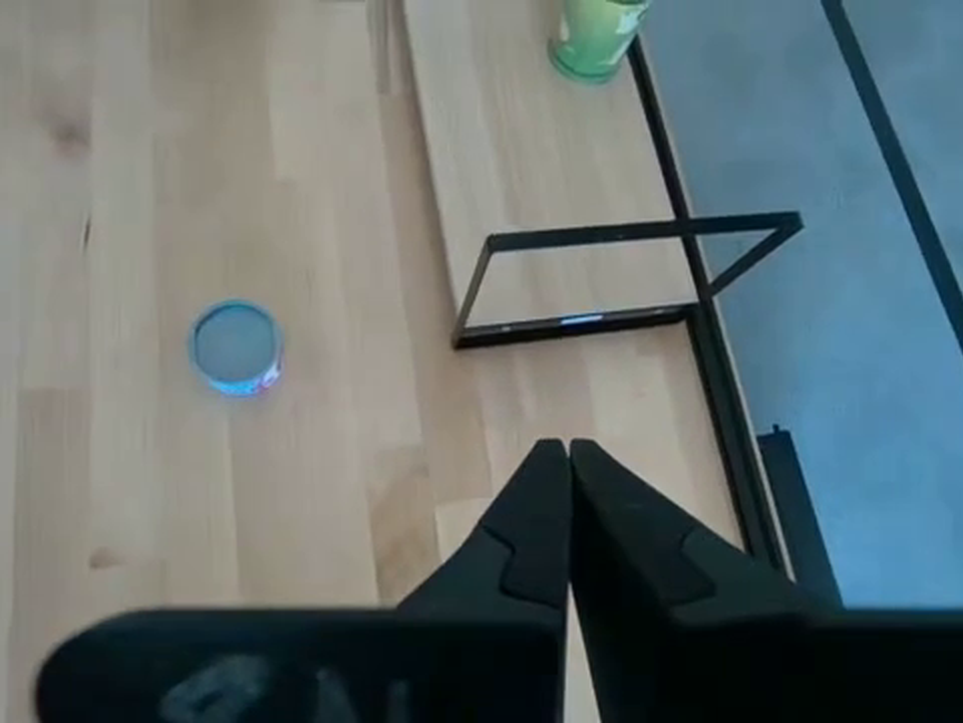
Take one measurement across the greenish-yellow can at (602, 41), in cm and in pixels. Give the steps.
Real span ~ 6.6 cm
Edges: (552, 41), (630, 41)
Span in pixels = 630 - 552 = 78 px
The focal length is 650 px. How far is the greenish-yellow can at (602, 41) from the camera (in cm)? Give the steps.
Depth = focal length * real span / span in pixels = 650 * 6.6 / 78 = 55.0 cm
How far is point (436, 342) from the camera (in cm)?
52.9
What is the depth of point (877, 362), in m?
1.600
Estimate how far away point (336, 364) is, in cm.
51.0
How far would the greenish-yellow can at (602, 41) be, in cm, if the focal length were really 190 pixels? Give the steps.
Depth = focal length * real span / span in pixels = 190 * 6.6 / 78 = 16.1 cm
